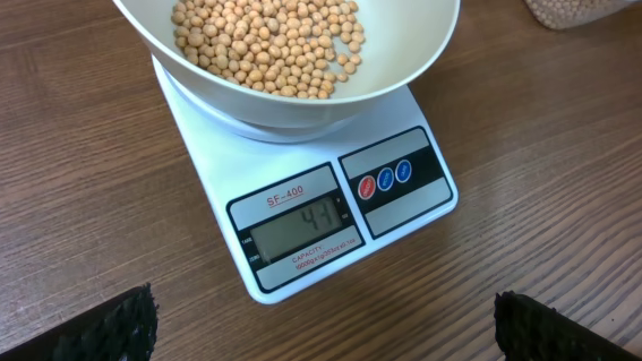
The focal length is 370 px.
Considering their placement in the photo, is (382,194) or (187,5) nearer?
(187,5)

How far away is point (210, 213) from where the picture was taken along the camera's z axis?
0.224 m

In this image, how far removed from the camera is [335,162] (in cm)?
22.8

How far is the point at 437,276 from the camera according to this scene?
0.244m

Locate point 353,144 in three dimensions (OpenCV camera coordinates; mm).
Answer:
(21, -23, 233)

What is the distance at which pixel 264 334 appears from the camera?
21.2 centimetres

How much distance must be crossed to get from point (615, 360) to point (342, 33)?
212 mm

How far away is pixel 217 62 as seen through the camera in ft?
0.627

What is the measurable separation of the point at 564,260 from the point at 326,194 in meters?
0.194

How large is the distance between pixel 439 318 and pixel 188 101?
8.10 inches

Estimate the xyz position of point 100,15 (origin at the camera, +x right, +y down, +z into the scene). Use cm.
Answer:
(-14.5, -10.9, 24.5)

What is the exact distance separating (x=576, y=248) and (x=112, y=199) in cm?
32.6

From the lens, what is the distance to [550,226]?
0.902 feet

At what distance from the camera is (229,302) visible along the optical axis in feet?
0.697

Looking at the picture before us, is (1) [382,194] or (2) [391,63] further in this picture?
(1) [382,194]

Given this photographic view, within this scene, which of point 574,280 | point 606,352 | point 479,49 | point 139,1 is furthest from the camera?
point 479,49

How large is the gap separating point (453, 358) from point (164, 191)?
208mm

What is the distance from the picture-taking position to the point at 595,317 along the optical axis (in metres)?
0.261

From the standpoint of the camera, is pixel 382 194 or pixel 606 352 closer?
pixel 606 352

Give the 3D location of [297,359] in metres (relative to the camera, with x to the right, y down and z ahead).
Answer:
(-0.013, 0.103, 0.212)

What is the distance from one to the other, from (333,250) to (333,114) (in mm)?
90

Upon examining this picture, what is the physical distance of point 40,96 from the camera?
0.729 feet

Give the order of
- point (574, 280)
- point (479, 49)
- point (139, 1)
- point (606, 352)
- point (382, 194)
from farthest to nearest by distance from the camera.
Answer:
point (479, 49) > point (574, 280) > point (382, 194) > point (139, 1) > point (606, 352)
